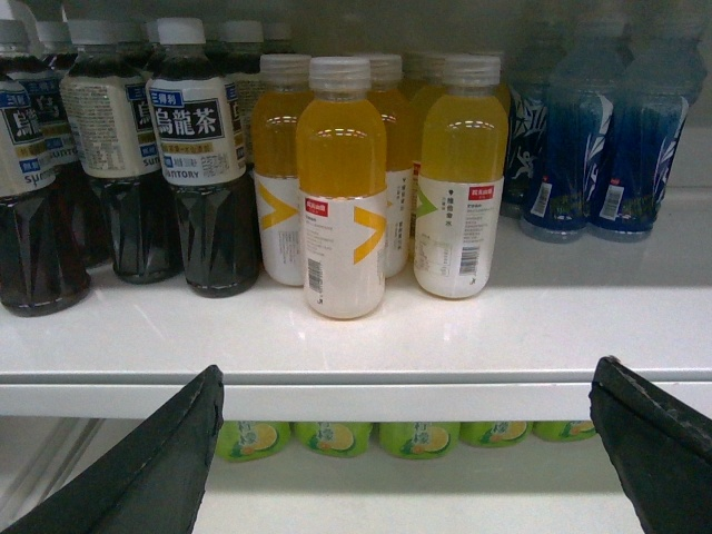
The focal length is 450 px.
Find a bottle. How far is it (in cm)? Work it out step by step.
Position in the image: (465, 125)
Endpoints: (451, 297), (471, 56)
Size in pixels = √((471 − 451)² + (297 − 56)²) = 242 px
True size ≈ 18.0 cm
Distance from the camera = focal length × true size / size in pixels = 450 × 18.0 / 242 = 33.5 cm
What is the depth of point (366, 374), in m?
0.30
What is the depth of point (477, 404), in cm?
30.5
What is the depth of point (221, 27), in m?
0.36
